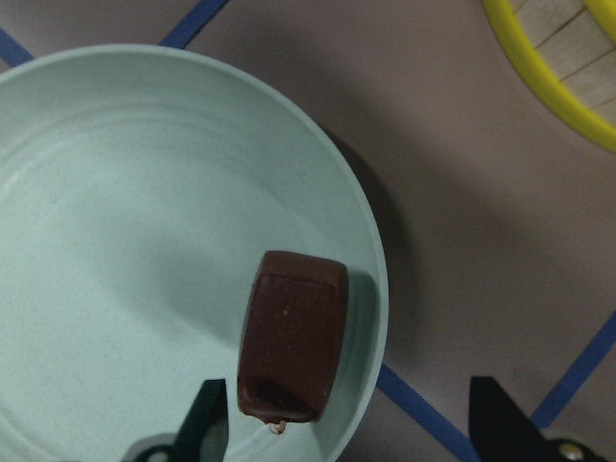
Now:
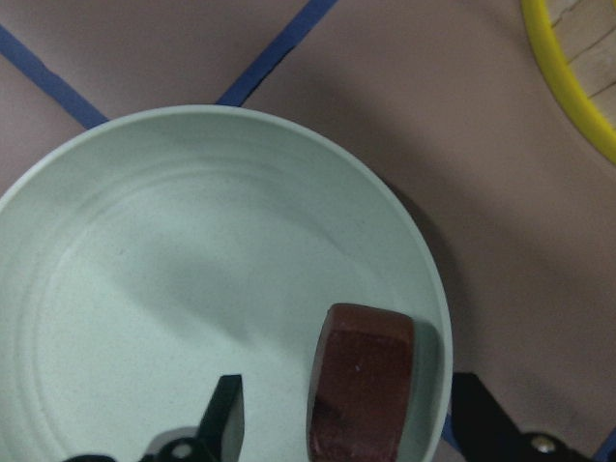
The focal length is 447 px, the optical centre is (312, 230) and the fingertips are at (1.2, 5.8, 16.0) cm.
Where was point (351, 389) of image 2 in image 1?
[279, 334]
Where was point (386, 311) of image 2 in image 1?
[319, 258]
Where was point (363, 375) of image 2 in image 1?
[291, 319]
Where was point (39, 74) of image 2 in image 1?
out of view
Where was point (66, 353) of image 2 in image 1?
out of view
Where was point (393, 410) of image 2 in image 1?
[322, 354]
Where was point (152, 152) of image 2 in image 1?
[83, 95]
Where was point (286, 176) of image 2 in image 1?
[226, 124]
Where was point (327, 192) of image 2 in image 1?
[267, 142]
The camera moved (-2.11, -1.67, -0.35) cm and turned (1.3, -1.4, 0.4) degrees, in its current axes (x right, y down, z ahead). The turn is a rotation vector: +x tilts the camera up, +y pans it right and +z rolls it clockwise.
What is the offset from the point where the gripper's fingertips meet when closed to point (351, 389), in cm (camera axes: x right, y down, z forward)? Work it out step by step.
Same point in image 1: (279, 334)
Lens distortion: small
Without the rotation = (279, 334) rotated by (-1.3, 1.4, -0.4) degrees = (291, 345)
Shift in x = 291 - 351 = -60 px
Pixels from centre = 291 - 312 = -21 px
Depth = (focal length × move right - pixels from centre × move ahead) / shift = (447 × (-2.11) - (-21) × (-0.35)) / (-60) = (-943.17 - 7.35) / (-60) = -950.52 / (-60) = 15.8 cm
Right of the camera = (x - centre x) × depth / focal length = (351 - 312) × 15.8 / 447 = 1.4 cm
Down from the camera = (y - centre y) × depth / focal length = (389 - 230) × 15.8 / 447 = 5.6 cm
From the fingertips = (right, down, depth) - fingertips = (1.4, 5.6, 15.8) - (1.2, 5.8, 16.0) = (0.2, -0.2, -0.2) cm
Between the fingers? yes
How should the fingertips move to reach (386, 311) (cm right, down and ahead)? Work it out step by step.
Same point in image 1: (319, 258)
Lens distortion: small
Without the rotation = (319, 258) rotated by (-1.3, 1.4, -0.4) degrees = (330, 268)
Shift in x = 330 - 386 = -56 px
Pixels from centre = 330 - 312 = 18 px
Depth = (focal length × move right - pixels from centre × move ahead) / shift = (447 × (-2.11) - 18 × (-0.35)) / (-56) = (-943.17 - (-6.3)) / (-56) = -936.87 / (-56) = 16.7 cm
Right of the camera = (x - centre x) × depth / focal length = (386 - 312) × 16.7 / 447 = 2.8 cm
Down from the camera = (y - centre y) × depth / focal length = (311 - 230) × 16.7 / 447 = 3.0 cm
From the fingertips = (right, down, depth) - fingertips = (2.8, 3.0, 16.7) - (1.2, 5.8, 16.0) = (1.6, -2.8, 0.7) cm
Between the fingers? no
